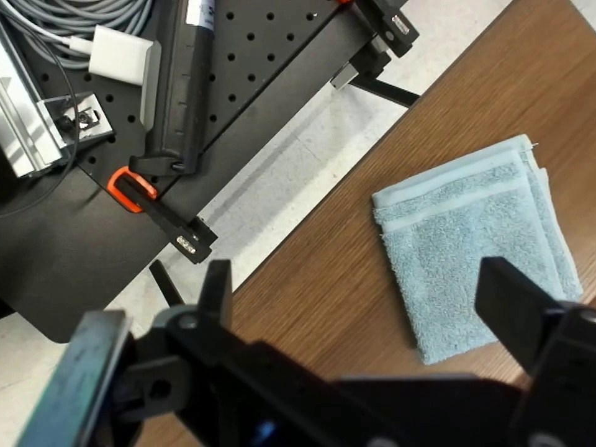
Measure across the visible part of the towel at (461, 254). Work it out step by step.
Real size ≈ 18.2 cm
Edge pixels: (396, 278), (557, 220)
Apparent size = √((557 − 396)² + (278 − 220)²) = 171 px
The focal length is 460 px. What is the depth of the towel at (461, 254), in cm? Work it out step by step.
Distance = focal length × real size ÷ apparent size = 460 × 18.2 ÷ 171 = 49.0 cm
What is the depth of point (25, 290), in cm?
42.5
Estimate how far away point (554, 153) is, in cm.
47.0
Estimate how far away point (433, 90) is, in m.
0.453
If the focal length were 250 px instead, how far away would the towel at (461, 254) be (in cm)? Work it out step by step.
Distance = focal length × real size ÷ apparent size = 250 × 18.2 ÷ 171 = 26.6 cm
